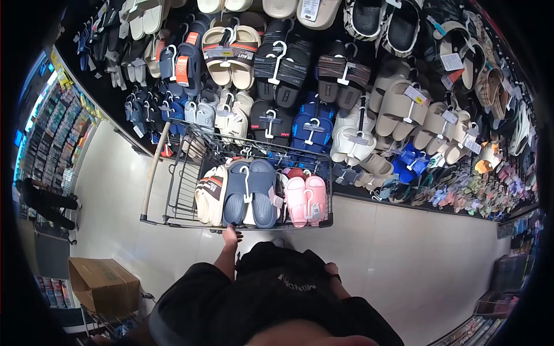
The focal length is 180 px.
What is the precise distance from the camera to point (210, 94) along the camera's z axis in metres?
0.842

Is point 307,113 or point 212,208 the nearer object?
point 212,208

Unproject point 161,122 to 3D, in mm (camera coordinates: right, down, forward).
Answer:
(-799, -306, 954)

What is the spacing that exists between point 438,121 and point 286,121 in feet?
2.326

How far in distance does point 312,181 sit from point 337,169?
39.5cm

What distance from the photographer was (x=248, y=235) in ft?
4.437

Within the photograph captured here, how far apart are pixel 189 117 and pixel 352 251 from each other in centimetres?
161.4

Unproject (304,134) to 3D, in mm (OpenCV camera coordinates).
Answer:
(115, -171, 863)

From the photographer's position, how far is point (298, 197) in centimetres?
81.5

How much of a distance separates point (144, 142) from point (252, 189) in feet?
4.423

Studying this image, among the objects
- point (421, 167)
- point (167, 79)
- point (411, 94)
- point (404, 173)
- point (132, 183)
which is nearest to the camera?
point (411, 94)

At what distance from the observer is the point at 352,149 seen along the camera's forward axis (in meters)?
0.847

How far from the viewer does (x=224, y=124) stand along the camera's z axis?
2.821 ft

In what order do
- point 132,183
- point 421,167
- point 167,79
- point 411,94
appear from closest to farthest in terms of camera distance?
1. point 411,94
2. point 167,79
3. point 421,167
4. point 132,183

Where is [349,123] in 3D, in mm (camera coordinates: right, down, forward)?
(344, -230, 829)

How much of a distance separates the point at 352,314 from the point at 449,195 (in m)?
1.552

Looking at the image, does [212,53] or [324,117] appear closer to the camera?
[212,53]

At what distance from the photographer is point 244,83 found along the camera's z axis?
64.8 centimetres

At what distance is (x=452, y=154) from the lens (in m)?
0.587

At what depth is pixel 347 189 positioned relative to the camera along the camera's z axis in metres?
1.571

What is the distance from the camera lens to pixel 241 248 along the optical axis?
3.860ft

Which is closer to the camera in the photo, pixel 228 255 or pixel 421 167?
pixel 228 255

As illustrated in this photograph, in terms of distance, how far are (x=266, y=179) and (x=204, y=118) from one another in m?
0.512
